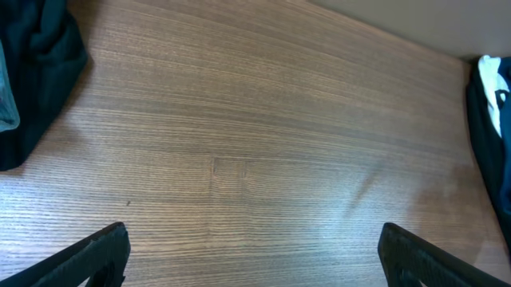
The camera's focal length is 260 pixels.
> In its own camera frame, must the tool tip rise or drop to point straight at the black garment at column 40, row 33?
Up
> The black garment at column 40, row 33, left of the hand or right of it?
Left
> would 20cm of forward travel leave the gripper short of the black garment at column 40, row 33
Yes or no?
No
